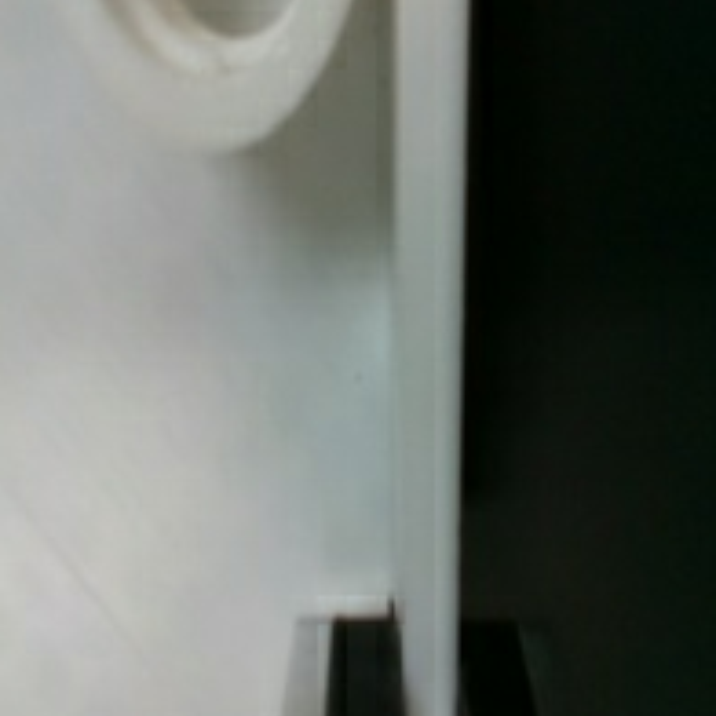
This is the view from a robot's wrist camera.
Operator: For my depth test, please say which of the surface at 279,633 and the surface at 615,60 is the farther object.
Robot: The surface at 279,633 lies farther out.
